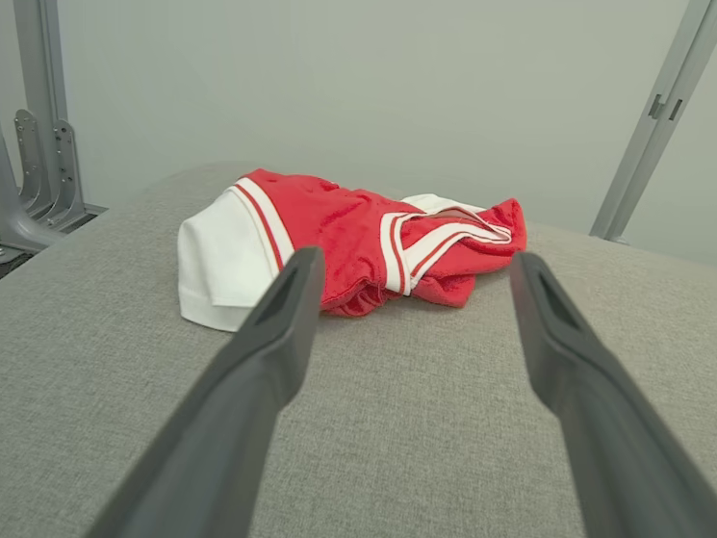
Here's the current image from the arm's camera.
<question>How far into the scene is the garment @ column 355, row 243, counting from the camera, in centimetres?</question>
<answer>31.3 cm</answer>
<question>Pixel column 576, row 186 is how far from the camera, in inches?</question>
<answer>29.8 in</answer>
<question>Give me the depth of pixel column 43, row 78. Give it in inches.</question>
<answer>30.7 in</answer>
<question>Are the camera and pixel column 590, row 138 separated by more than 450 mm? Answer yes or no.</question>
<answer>yes</answer>
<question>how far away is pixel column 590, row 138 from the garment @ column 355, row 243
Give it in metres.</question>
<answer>0.583 m</answer>
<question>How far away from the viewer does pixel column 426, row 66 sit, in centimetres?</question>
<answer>69.8 cm</answer>
